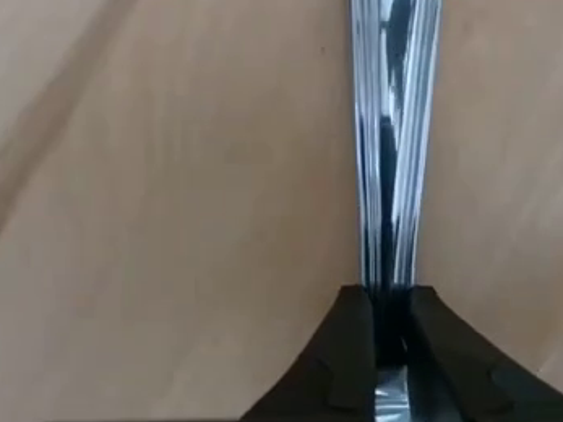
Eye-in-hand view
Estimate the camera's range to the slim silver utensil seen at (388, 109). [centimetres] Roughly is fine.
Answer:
about 10cm
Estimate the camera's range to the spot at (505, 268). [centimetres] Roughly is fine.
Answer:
about 10cm
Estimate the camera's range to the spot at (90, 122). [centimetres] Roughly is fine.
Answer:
about 10cm
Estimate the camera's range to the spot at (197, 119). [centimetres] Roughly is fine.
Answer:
about 10cm
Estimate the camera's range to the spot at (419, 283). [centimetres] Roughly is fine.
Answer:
about 10cm
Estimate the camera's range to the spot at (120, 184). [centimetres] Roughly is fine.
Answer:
about 10cm
